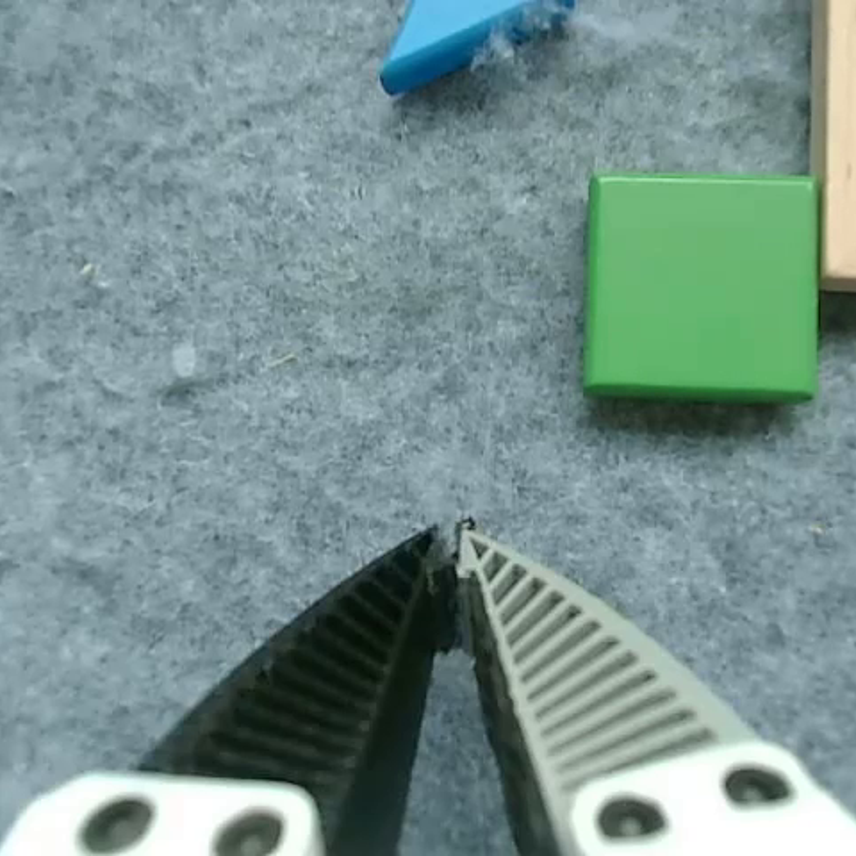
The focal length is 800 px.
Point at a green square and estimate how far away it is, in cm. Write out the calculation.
Pixel: (699, 288)
Edges: (588, 286), (818, 289)
Size in pixels = sqrt((818 - 588)^2 + (289 - 286)^2) = 230 px
Real size: about 3.5 cm
Depth = focal length * real size / size in pixels = 800 * 3.5 / 230 = 12.2 cm
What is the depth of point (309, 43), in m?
0.141
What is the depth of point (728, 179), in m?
0.125
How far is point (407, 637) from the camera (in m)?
0.106
